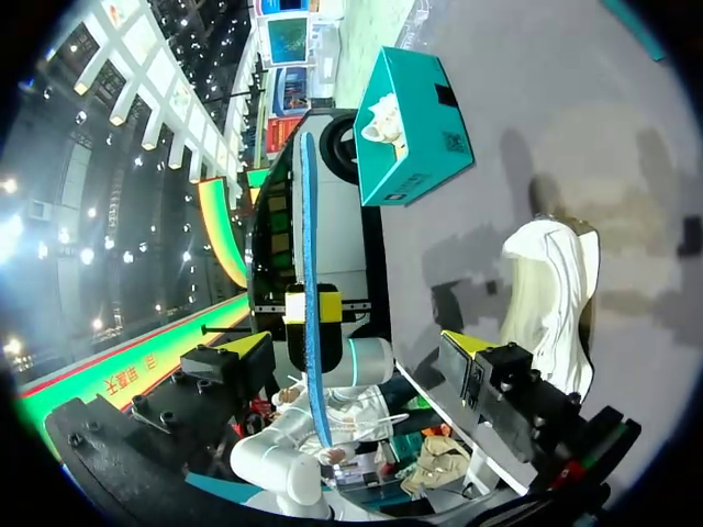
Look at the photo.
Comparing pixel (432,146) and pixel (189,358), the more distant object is pixel (432,146).
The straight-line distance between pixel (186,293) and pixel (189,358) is 731 centimeters.
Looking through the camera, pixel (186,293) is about 537 centimeters away.
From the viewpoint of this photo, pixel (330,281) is 262 centimeters away.
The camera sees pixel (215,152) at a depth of 613 centimeters.
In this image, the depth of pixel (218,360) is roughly 7 centimeters.
